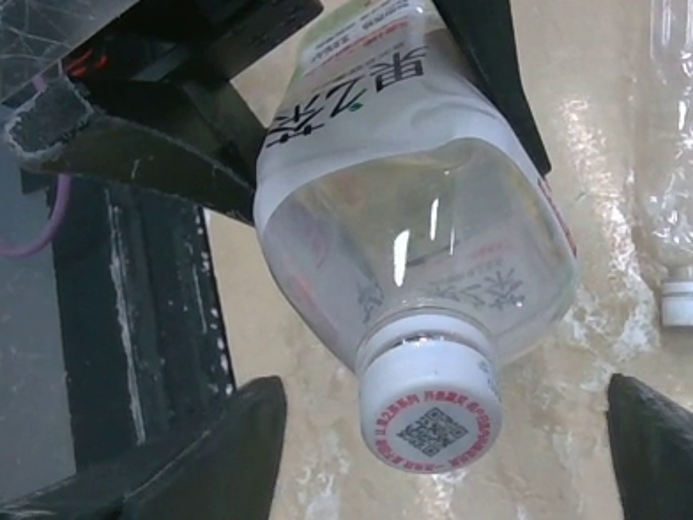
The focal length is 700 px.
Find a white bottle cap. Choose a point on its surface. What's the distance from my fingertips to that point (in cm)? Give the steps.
Where the fingertips would meet: pixel (445, 393), depth ≈ 14.9 cm
White bottle cap: pixel (428, 391), depth ≈ 13.7 cm
Ahead = object depth - fingertip depth = 13.7 - 14.9 = -1.2 cm
Right of the fingertips ≈ -0.3 cm
Down from the fingertips ≈ -0.2 cm
Total distance = sqrt(ahead^2 + right^2 + down^2) = sqrt((-1.2)^2 + (-0.3)^2 + (-0.2)^2) = 1.3 cm
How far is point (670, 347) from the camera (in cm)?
38.0
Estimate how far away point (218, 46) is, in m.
0.186
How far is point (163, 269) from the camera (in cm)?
45.4
